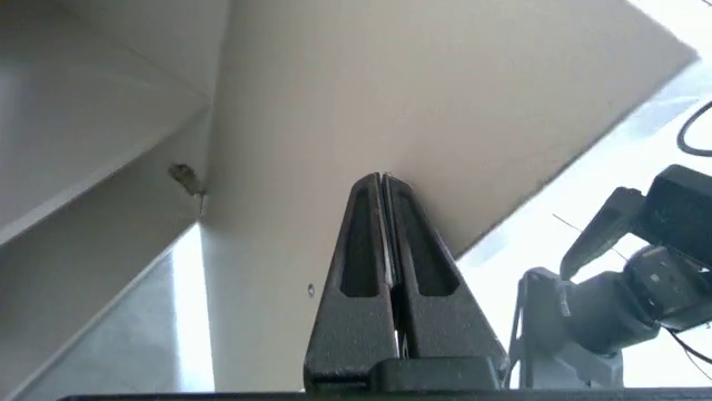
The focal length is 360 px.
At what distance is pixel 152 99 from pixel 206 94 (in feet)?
0.211

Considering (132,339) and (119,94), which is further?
(132,339)

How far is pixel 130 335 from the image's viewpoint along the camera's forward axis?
0.613 m

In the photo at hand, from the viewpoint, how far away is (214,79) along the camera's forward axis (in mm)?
451

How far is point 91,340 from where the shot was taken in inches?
23.01

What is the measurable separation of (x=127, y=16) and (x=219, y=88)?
0.477ft

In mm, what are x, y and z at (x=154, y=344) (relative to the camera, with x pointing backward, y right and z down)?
(-624, -353, 244)

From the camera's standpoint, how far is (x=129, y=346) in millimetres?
604

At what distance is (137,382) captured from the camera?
58.6 centimetres

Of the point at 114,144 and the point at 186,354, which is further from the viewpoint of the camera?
the point at 186,354

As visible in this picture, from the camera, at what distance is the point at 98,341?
58.9 centimetres

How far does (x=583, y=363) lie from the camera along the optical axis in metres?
0.390

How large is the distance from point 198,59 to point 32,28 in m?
0.201

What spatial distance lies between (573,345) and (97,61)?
662mm

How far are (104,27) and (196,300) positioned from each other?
480mm

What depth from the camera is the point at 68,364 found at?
0.555 metres

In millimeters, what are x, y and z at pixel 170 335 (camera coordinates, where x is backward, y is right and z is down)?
(-649, -336, 237)

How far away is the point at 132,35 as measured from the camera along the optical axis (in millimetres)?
454

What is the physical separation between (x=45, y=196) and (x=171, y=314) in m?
0.398

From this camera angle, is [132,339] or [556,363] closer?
[556,363]

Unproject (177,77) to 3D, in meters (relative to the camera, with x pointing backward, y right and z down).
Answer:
(-0.471, -0.235, -0.168)
